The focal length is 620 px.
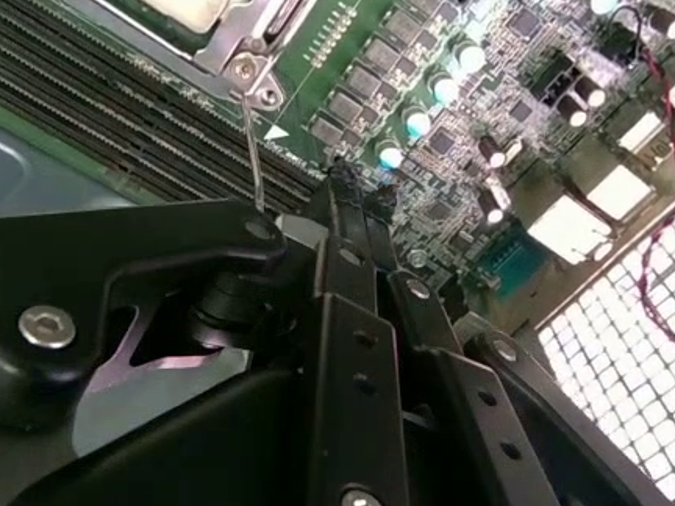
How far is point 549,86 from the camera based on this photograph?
19.9 centimetres

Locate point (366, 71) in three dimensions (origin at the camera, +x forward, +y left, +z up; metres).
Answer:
(0.198, -0.009, 0.058)

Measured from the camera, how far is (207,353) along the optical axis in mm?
107

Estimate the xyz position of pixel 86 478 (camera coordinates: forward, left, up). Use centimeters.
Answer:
(5.9, 2.5, -2.2)

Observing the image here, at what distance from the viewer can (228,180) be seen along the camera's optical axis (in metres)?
0.222

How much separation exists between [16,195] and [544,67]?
6.97 inches

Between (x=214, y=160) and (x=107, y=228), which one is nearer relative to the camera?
(x=107, y=228)

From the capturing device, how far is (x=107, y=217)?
93 millimetres

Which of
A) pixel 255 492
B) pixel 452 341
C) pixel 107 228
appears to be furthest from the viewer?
pixel 452 341

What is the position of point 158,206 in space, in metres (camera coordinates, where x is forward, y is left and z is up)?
(0.103, 0.030, 0.008)

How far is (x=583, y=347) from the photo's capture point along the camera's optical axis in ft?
0.647

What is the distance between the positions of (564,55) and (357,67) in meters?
0.067

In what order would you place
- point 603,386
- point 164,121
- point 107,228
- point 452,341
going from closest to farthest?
point 107,228 < point 452,341 < point 603,386 < point 164,121

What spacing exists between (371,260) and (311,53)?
0.334ft

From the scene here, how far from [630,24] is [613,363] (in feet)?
0.344

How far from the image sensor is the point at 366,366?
86 mm

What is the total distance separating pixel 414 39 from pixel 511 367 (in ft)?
0.397

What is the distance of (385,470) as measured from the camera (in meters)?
0.070

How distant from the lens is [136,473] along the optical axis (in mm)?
63

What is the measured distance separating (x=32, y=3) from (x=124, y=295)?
0.146m

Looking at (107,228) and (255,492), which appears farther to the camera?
(107,228)

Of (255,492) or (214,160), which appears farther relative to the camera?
(214,160)

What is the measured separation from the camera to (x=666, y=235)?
19.1 centimetres
